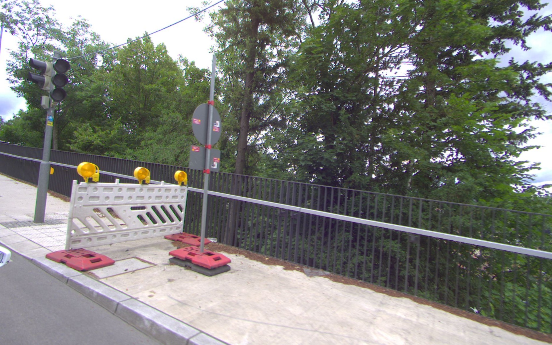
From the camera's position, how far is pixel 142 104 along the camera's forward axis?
17221 mm

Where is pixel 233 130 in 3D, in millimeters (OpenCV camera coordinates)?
(-1487, -1609, 9523)

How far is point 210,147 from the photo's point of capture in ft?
13.7

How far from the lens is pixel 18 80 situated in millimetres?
16849

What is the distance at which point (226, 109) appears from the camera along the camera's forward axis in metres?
9.96

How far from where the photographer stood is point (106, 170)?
797 cm

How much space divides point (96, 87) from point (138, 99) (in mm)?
3567

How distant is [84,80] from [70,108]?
5.43m

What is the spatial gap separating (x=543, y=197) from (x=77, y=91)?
23.1 meters

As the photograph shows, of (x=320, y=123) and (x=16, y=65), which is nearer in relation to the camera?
(x=320, y=123)

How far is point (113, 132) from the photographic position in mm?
15462

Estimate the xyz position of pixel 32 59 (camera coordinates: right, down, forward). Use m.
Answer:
(-4.83, -2.29, 5.61)

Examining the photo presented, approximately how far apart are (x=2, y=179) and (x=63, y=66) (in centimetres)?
857

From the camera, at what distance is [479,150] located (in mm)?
8462

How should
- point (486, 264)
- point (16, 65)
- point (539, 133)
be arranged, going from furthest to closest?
point (16, 65) > point (539, 133) > point (486, 264)

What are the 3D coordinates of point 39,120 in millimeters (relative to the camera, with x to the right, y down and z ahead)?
(-16352, -3950, 19542)

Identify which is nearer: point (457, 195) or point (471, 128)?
point (457, 195)

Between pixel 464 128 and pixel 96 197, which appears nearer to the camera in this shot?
pixel 96 197

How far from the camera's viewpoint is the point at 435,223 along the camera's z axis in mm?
6237

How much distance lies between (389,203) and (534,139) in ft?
20.0

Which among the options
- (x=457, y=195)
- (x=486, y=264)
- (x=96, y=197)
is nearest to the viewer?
(x=96, y=197)

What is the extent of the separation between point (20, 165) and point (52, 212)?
21.6ft

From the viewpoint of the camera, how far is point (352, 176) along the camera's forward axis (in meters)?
7.50
